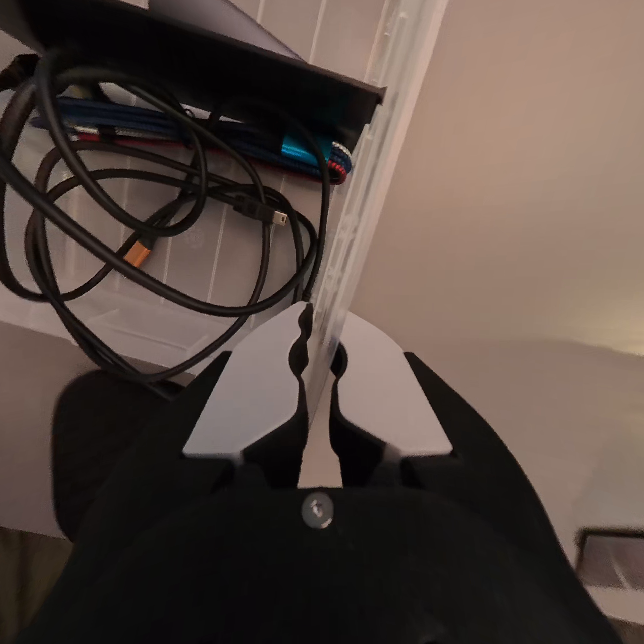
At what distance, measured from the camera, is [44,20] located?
3.95 inches

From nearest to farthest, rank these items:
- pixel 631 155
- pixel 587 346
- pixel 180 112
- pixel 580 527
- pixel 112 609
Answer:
pixel 112 609, pixel 180 112, pixel 631 155, pixel 587 346, pixel 580 527

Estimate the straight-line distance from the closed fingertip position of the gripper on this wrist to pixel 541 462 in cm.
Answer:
23.5

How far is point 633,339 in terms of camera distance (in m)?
0.196

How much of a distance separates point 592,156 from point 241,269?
23.7 centimetres

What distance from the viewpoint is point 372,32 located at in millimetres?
157

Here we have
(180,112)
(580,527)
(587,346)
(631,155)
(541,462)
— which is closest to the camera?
(180,112)

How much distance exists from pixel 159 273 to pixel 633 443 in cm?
43.3

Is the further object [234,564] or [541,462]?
[541,462]

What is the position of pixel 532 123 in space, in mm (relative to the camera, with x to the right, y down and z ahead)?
(129, -122, 166)

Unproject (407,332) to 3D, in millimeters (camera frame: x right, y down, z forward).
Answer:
(64, 8, 202)

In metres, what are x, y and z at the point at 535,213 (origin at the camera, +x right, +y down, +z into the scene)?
(0.141, -0.072, 0.178)

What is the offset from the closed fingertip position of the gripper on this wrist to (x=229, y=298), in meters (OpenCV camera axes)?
(-0.067, -0.011, 0.055)

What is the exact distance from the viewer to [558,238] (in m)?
0.181

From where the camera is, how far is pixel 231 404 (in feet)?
0.250

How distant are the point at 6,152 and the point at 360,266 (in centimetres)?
12.3

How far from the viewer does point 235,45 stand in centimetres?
9.3

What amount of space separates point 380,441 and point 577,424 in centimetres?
24.6

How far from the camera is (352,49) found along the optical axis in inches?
6.28

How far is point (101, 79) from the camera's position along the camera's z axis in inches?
4.37

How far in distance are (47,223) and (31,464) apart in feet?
0.721

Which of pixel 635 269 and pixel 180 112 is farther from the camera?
pixel 635 269

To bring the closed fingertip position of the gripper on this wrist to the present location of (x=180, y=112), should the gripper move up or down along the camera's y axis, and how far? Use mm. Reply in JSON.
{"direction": "up", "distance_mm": 91}

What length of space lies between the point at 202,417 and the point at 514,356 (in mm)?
220

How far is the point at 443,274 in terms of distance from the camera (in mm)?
191

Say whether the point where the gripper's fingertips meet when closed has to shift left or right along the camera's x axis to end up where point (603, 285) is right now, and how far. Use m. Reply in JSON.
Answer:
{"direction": "right", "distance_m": 0.197}
